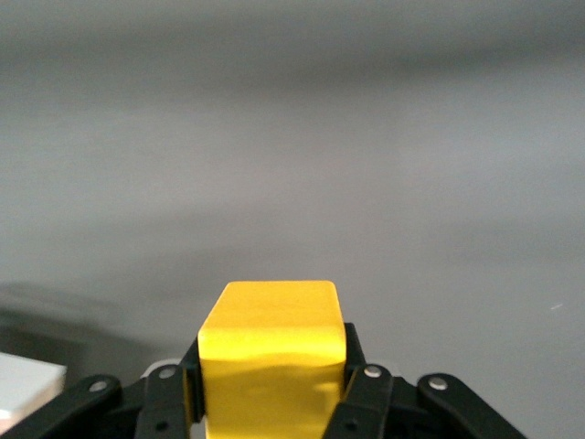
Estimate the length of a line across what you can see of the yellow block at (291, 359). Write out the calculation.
Physical size: about 4.9 cm
Edge pixels: (200, 359), (345, 359)
Size in the image = 345 - 200 = 145 px
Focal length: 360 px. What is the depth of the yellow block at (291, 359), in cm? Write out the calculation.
Distance from the camera = focal length * physical size / size in the image = 360 * 4.9 / 145 = 12.2 cm
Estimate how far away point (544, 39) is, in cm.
39.0
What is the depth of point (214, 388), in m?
0.120
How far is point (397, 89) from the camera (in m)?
0.411
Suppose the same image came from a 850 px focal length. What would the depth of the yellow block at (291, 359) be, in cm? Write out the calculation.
Distance from the camera = focal length * physical size / size in the image = 850 * 4.9 / 145 = 28.7 cm
